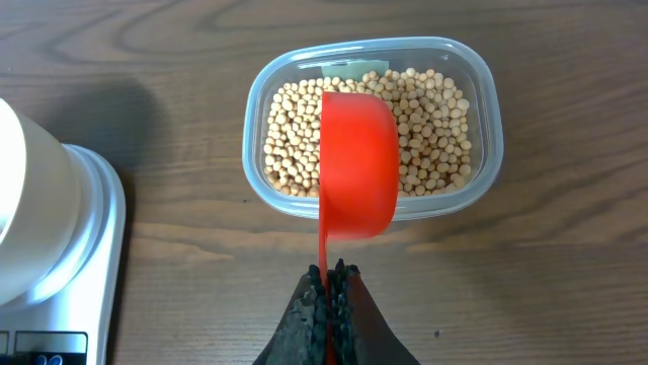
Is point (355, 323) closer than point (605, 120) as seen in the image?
Yes

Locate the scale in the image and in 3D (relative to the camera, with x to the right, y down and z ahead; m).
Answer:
(91, 243), at (-0.185, 0.051, 0.264)

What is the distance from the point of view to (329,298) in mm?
83

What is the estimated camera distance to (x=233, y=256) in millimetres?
272

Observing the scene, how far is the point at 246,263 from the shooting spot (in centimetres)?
26.9

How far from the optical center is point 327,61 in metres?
0.234

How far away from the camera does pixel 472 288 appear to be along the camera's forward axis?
0.235 metres

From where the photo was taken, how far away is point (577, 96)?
0.262 m

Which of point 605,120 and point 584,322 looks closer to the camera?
point 584,322

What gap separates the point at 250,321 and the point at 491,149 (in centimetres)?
21.0

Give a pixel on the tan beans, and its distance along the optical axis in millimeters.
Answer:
[430, 132], 219 millimeters

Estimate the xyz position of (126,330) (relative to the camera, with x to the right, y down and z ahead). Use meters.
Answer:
(-0.160, 0.123, 0.268)

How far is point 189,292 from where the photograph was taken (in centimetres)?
26.9

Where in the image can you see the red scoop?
(357, 166)

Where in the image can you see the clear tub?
[488,172]

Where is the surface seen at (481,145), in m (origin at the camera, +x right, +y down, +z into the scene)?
(0.098, -0.022, 0.200)

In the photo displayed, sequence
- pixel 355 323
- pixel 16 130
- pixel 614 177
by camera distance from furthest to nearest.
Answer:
1. pixel 614 177
2. pixel 16 130
3. pixel 355 323

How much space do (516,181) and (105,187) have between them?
33.8cm

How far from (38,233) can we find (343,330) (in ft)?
0.793

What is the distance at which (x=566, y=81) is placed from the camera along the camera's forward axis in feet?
0.876

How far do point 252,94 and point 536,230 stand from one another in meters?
0.227
